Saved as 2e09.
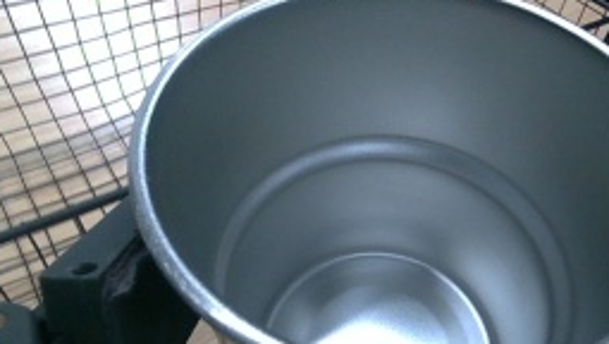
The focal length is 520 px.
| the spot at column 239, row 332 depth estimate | 0.053 m |
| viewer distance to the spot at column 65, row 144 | 0.295 m |
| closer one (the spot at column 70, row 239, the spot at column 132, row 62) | the spot at column 70, row 239 |
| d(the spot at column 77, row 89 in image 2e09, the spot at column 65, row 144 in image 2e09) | 0.038 m |
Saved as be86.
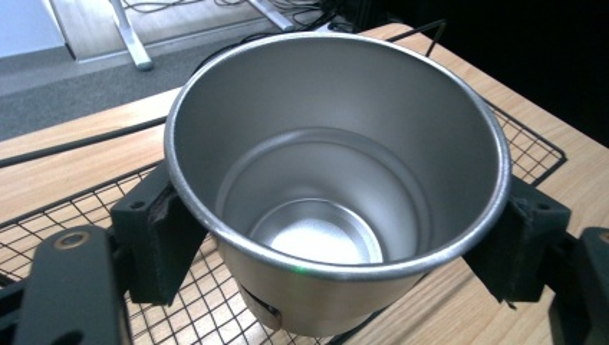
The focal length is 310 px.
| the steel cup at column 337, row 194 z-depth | 0.131 m |
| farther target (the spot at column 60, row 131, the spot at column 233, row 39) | the spot at column 233, row 39 |
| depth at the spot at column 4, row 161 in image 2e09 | 0.285 m |
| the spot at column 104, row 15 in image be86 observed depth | 1.681 m |
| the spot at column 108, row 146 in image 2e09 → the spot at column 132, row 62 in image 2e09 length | 0.083 m |
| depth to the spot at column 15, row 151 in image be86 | 0.296 m |
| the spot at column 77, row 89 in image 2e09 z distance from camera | 0.315 m |
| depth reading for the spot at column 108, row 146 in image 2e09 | 0.294 m |
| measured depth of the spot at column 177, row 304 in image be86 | 0.219 m |
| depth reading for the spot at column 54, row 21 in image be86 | 1.359 m |
